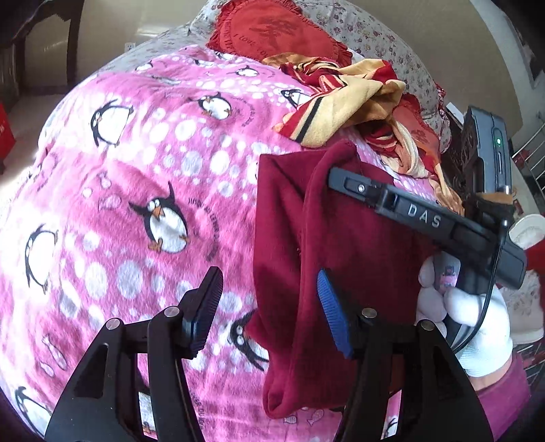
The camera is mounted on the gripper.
distance the surface at <278, 105> to the surface at <358, 321>:
233 millimeters
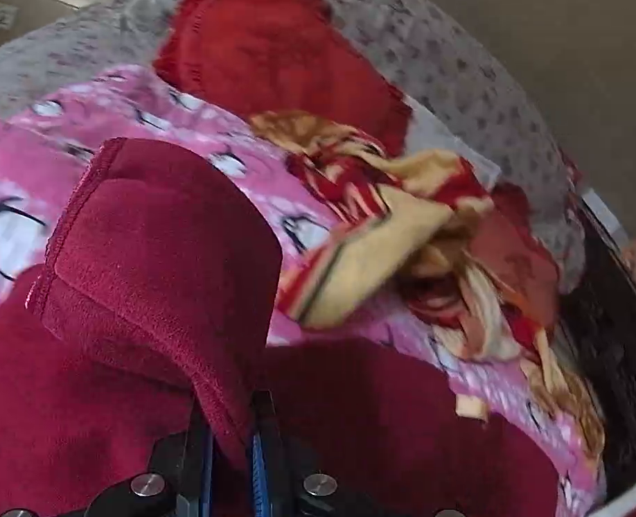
distance the surface at <479, 148> to the surface at <405, 104>:
261 millimeters
